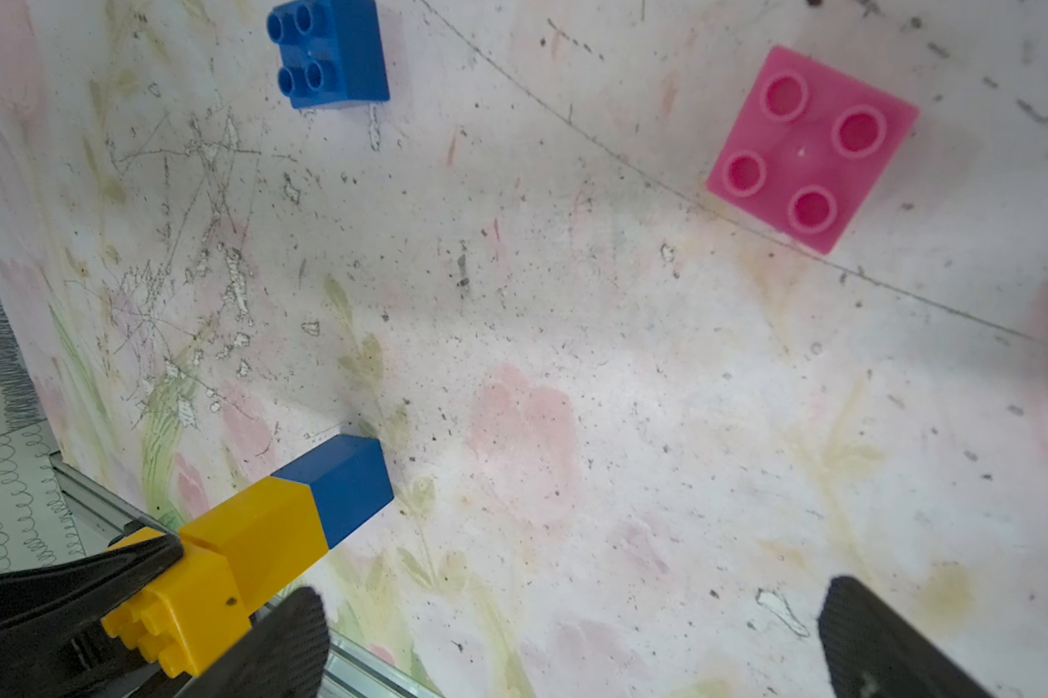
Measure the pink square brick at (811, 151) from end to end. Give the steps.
Real size ≈ 3.1 cm
Edges: (739, 115), (875, 183)
Size in pixels = √((875 - 739)² + (183 - 115)²) = 152 px
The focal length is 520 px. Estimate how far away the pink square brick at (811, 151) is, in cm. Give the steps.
Distance from the camera = focal length × real size / size in pixels = 520 × 3.1 / 152 = 10.6 cm
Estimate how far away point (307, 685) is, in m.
0.090
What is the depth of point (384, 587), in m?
0.293
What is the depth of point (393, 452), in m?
0.253
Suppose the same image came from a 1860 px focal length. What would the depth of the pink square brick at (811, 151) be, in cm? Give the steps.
Distance from the camera = focal length × real size / size in pixels = 1860 × 3.1 / 152 = 37.9 cm
